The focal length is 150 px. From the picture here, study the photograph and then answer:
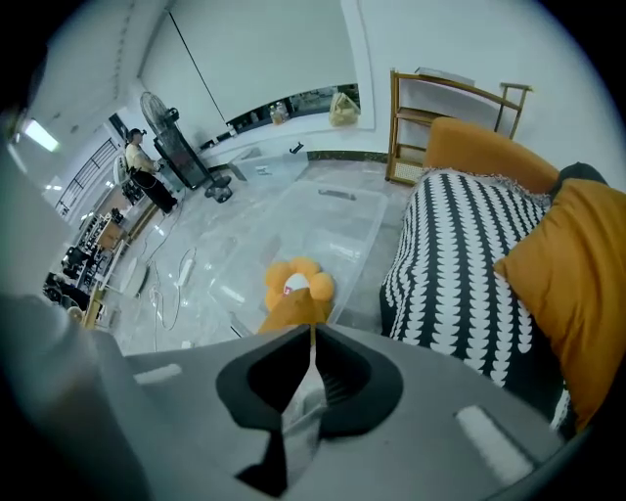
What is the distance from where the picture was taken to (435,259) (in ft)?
0.818

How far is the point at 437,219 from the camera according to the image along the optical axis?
0.953 ft

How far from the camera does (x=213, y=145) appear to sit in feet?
5.867

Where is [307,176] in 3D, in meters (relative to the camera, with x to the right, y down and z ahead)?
(-0.014, -0.640, 1.185)

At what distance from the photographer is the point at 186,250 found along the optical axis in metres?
1.136

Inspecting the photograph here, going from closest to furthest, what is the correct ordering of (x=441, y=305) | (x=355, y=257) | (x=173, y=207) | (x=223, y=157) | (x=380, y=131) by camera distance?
(x=441, y=305), (x=355, y=257), (x=380, y=131), (x=223, y=157), (x=173, y=207)

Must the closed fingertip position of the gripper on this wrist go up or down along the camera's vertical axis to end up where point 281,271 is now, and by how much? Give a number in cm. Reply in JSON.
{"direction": "down", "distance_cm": 3.8}

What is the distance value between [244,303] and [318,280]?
366 millimetres

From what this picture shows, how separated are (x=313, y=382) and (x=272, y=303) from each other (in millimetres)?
348

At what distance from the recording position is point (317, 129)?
1035 millimetres

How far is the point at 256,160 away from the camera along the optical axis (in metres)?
1.073

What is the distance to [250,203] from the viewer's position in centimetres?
120.5

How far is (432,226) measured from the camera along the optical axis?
294 mm

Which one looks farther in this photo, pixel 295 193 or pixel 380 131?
pixel 380 131

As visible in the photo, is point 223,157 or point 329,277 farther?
point 223,157

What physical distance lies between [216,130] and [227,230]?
177.9cm

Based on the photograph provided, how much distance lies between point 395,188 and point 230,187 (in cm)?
167.7

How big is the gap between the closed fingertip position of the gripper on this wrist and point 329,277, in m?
0.505

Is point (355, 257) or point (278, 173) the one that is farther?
point (278, 173)

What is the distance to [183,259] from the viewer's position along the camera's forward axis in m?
1.070

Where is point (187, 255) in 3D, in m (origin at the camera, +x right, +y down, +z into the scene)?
(-1.068, 0.039, 1.082)

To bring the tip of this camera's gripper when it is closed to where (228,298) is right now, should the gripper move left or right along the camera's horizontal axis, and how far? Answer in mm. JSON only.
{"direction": "left", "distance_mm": 330}

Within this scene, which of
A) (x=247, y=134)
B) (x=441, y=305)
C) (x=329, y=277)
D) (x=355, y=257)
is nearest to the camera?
(x=441, y=305)

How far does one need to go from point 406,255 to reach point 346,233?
0.376 meters

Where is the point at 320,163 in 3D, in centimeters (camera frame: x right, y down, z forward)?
(10.3, -81.6, 125.8)

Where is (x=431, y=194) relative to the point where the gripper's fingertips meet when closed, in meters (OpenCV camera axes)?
(0.365, -0.220, 0.236)

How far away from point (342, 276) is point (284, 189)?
897 millimetres
